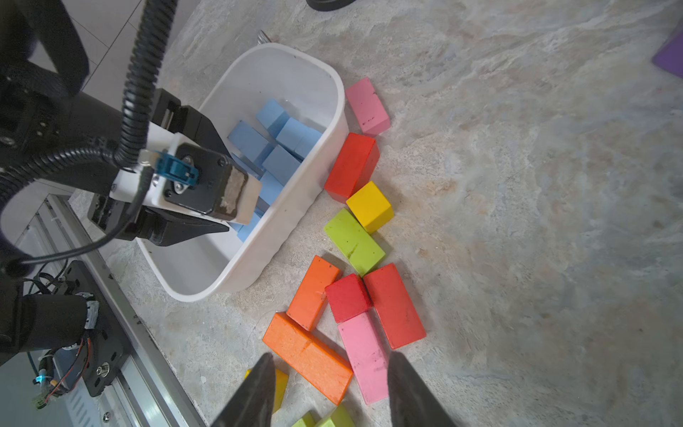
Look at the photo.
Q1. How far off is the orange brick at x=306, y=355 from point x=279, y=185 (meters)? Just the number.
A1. 0.156

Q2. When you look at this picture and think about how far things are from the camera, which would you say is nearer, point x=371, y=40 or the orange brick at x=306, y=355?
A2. orange brick at x=306, y=355

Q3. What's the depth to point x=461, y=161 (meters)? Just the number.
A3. 0.226

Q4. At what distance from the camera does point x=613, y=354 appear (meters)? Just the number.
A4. 0.161

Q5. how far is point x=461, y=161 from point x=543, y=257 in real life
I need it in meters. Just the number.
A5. 0.098

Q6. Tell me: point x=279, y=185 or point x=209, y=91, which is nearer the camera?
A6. point x=279, y=185

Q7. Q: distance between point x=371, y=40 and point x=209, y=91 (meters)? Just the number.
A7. 0.270

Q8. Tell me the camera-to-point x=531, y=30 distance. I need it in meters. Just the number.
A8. 0.234

